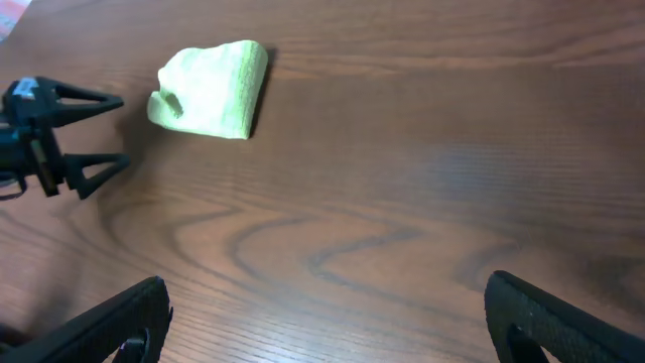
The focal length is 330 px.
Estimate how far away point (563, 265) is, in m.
0.253
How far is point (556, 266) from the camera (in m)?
0.255
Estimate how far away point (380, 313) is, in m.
0.284
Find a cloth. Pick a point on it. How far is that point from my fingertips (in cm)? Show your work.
Where the fingertips would meet: pixel (318, 300), depth ~ 9.5 cm
Cloth: pixel (210, 90), depth ~ 40.9 cm
Ahead = object depth - fingertip depth = 40.9 - 9.5 = 31.4 cm
Right of the fingertips ~ -13.7 cm
Down from the fingertips ~ -14.7 cm
Distance = sqrt(ahead**2 + right**2 + down**2) = sqrt(31.4**2 + (-13.7)**2 + (-14.7)**2) = 37.3 cm
